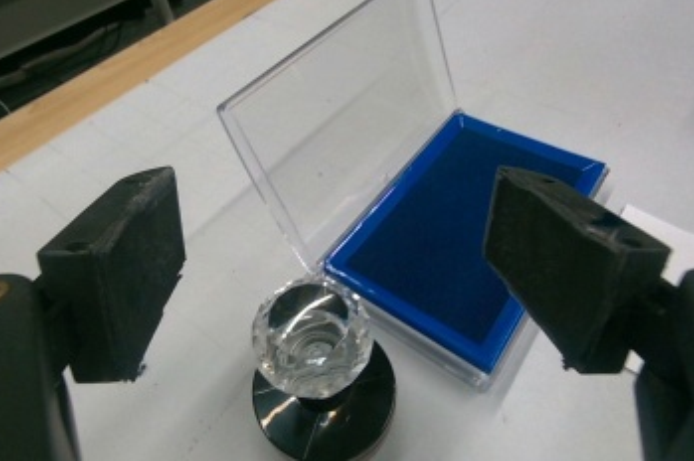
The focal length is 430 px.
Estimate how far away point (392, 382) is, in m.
0.154
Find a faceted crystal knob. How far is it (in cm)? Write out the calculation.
Location: (313, 342)
Opposite edges: (269, 381), (355, 295)
Size in pixels = √((355 - 269)² + (381 - 295)²) = 122 px
Physical size ≈ 3.3 cm
Depth = focal length · physical size / size in pixels = 430 · 3.3 / 122 = 11.6 cm
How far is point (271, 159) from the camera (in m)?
0.179
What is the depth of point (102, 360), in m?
0.075
